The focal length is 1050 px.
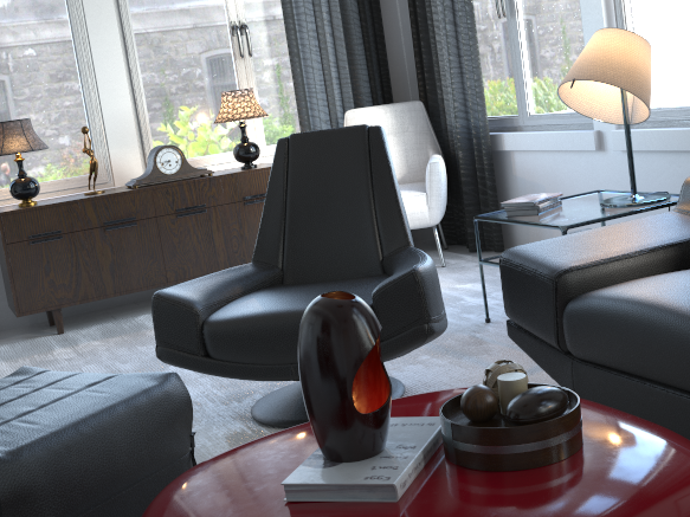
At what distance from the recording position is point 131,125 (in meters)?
5.43

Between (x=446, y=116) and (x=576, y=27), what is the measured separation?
3.63 feet

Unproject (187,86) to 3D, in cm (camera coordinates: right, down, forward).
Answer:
(-83, -90, 554)

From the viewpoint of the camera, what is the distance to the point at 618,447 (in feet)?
5.72

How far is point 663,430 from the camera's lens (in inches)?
73.2

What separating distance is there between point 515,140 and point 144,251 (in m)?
1.87

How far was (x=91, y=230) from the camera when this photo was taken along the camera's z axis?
4916 mm

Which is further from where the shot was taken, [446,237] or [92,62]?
[446,237]

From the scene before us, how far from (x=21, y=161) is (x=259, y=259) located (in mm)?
1913

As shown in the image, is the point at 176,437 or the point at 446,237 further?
the point at 446,237

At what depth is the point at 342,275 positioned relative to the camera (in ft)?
11.2

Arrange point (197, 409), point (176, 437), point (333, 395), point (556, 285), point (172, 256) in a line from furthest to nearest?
point (172, 256), point (197, 409), point (556, 285), point (176, 437), point (333, 395)

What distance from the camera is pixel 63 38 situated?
17.3ft

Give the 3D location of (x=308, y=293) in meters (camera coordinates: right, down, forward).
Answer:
(-0.11, 0.10, 3.09)

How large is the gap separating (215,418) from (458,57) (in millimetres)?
2720

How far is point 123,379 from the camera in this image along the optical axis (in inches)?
95.1

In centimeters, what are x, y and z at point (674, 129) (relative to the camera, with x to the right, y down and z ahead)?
(129, -51, 405)

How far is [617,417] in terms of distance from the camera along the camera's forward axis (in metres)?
1.92

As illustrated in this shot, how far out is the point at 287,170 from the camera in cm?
353

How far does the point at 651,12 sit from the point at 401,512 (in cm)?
313

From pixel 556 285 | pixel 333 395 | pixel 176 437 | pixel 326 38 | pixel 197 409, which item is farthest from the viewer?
pixel 326 38

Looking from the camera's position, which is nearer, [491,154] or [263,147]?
[491,154]

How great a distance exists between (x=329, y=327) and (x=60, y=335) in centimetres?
346
